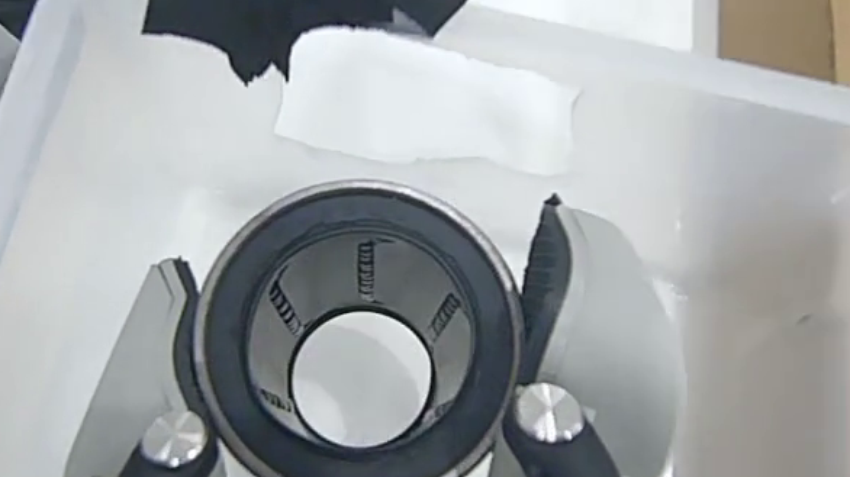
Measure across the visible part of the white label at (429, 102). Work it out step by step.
Actual span ≈ 7.1 cm
Edge pixels: (284, 84), (572, 121)
Span in the image = √((572 − 284)² + (121 − 84)²) = 290 px
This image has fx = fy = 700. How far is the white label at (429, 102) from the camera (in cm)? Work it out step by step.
Depth = focal length × actual span ÷ span in the image = 700 × 7.1 ÷ 290 = 17.1 cm
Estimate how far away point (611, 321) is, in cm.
10.2
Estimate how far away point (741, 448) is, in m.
0.191
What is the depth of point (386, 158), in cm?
19.9
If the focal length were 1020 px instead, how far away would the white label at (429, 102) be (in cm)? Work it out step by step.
Depth = focal length × actual span ÷ span in the image = 1020 × 7.1 ÷ 290 = 25.0 cm
